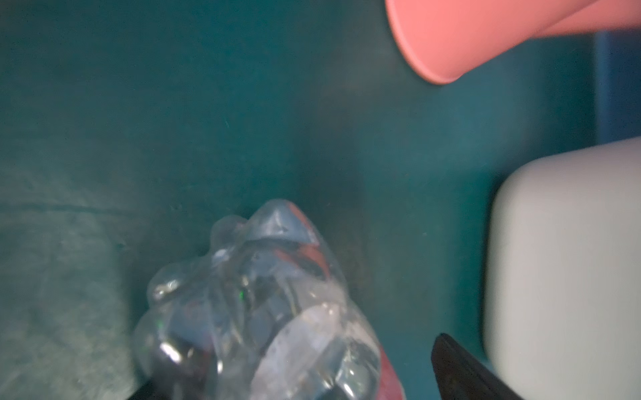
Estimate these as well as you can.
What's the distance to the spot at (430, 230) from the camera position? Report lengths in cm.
about 17.2 centimetres
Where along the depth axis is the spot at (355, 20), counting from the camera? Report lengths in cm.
about 13.5 centimetres
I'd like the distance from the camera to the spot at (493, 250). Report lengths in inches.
about 7.4 inches
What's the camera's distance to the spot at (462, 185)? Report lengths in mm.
about 188 millimetres
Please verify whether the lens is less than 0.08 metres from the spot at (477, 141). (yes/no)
no
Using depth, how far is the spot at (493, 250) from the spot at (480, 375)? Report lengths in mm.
about 157 millimetres
